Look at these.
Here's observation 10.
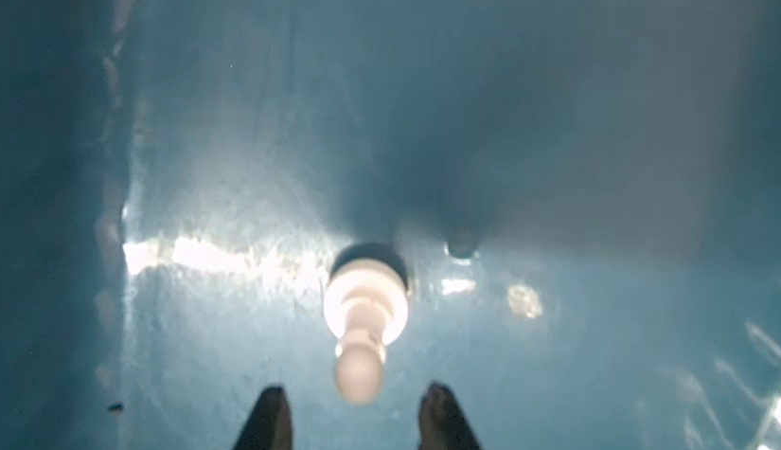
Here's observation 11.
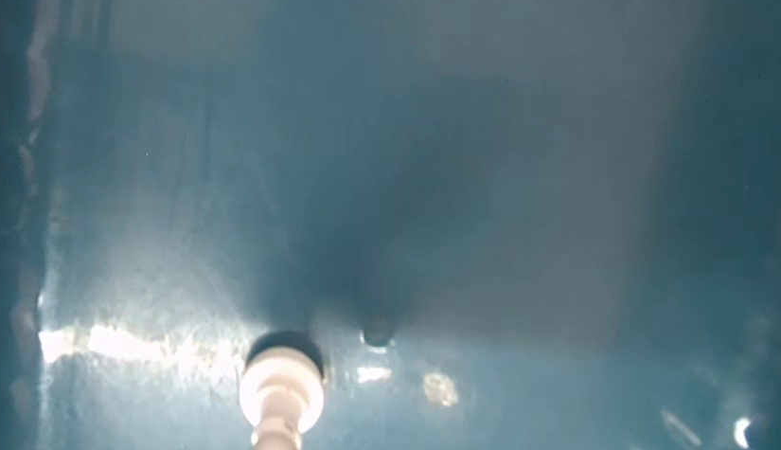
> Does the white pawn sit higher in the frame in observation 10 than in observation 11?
yes
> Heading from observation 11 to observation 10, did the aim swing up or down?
down
